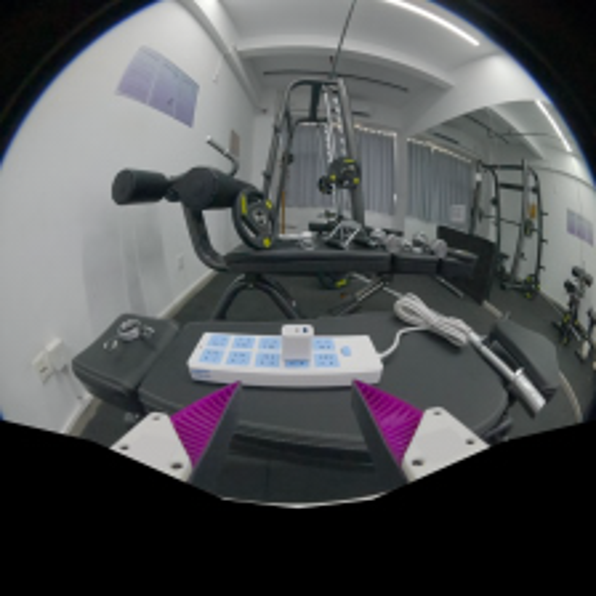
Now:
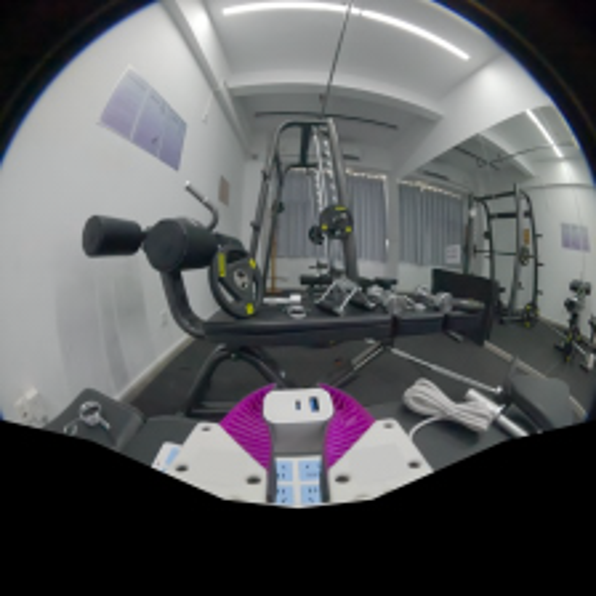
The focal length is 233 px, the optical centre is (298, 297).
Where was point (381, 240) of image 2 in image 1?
[389, 194]
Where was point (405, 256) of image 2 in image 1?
[413, 211]
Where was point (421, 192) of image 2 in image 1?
[431, 153]
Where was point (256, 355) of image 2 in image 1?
[271, 284]
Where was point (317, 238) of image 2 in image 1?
[326, 187]
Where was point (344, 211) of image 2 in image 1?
[352, 163]
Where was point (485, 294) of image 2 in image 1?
[485, 252]
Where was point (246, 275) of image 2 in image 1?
[263, 214]
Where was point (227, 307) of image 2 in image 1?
[248, 239]
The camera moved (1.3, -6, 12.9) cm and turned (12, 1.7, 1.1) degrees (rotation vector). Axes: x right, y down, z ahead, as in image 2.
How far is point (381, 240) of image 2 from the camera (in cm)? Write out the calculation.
In image 1: (389, 194)
Lens distortion: too large to triangulate
Depth: about 442.8 cm
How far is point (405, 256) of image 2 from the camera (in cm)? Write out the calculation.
In image 1: (413, 211)
Lens distortion: too large to triangulate
Depth: about 444.8 cm
